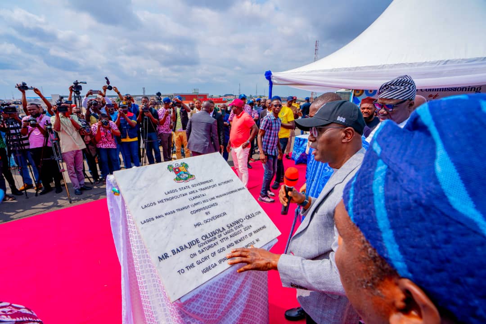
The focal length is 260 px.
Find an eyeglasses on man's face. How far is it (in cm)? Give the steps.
Position in the image: (388, 105)
Endpoints: (375, 107), (410, 99)
Size in pixels = sqrt((410 - 375)^2 + (107 - 99)^2) = 36 px
Physical size ≈ 22.7 cm
Distance = focal length * physical size / size in pixels = 260 * 22.7 / 36 = 163.9 cm
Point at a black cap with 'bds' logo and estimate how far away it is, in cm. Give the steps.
Position in the image: (335, 116)
Endpoints: (295, 120), (362, 114)
Size in pixels = sqrt((362 - 295)^2 + (120 - 114)^2) = 67 px
Physical size ≈ 27.0 cm
Distance = focal length * physical size / size in pixels = 260 * 27.0 / 67 = 104.8 cm
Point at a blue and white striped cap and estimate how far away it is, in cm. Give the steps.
Position in the image: (398, 89)
Endpoints: (378, 92), (415, 86)
Size in pixels = sqrt((415 - 378)^2 + (92 - 86)^2) = 37 px
Physical size ≈ 22.9 cm
Distance = focal length * physical size / size in pixels = 260 * 22.9 / 37 = 160.9 cm
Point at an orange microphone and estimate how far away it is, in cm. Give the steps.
Position in the image: (289, 186)
Endpoints: (284, 214), (293, 166)
Size in pixels = sqrt((293 - 284)^2 + (214 - 166)^2) = 49 px
Physical size ≈ 22.8 cm
Distance = focal length * physical size / size in pixels = 260 * 22.8 / 49 = 121.0 cm
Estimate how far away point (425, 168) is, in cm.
45.8
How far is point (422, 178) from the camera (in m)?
0.457
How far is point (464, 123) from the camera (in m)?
0.449
